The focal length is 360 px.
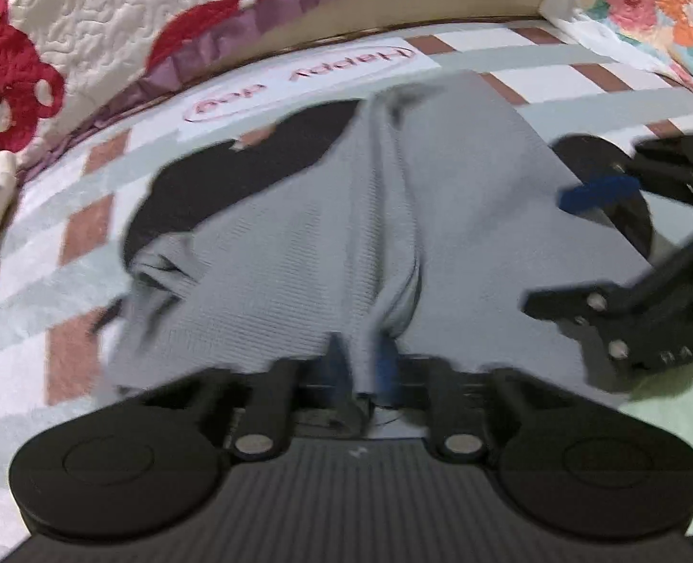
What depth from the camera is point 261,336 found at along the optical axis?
15.5 cm

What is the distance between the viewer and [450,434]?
0.063m

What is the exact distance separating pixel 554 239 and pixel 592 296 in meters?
0.071

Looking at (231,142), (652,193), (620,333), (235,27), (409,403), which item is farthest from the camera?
(235,27)

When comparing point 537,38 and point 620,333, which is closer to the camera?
point 620,333

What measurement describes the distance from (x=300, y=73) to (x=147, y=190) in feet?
0.710

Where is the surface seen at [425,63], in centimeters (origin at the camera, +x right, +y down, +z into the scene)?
(8.9, -24.6, 34.5)

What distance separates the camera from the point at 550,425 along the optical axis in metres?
0.064

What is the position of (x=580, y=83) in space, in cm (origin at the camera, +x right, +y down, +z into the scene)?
(27.9, -23.1, 31.0)

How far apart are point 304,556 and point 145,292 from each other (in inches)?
8.14

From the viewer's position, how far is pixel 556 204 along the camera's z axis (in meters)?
0.201

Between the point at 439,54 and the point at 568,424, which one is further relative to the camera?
the point at 439,54

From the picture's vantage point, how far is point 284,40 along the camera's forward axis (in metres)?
0.392

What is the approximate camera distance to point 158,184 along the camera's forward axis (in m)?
0.288

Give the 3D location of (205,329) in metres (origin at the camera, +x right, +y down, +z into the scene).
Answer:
(-0.067, 0.023, 0.162)

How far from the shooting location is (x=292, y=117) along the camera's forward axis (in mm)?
312

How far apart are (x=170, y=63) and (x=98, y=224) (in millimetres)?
242

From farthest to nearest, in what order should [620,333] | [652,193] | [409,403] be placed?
[652,193]
[620,333]
[409,403]

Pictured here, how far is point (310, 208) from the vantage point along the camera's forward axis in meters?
0.201

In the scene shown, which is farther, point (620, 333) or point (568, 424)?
point (620, 333)

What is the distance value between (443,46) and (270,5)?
0.226 meters

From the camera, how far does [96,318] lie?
223 mm

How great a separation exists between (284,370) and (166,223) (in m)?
0.224
